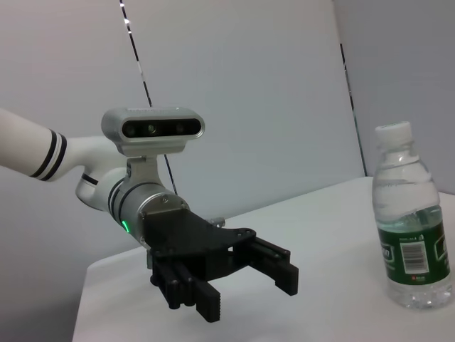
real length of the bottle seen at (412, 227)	17.9 cm.
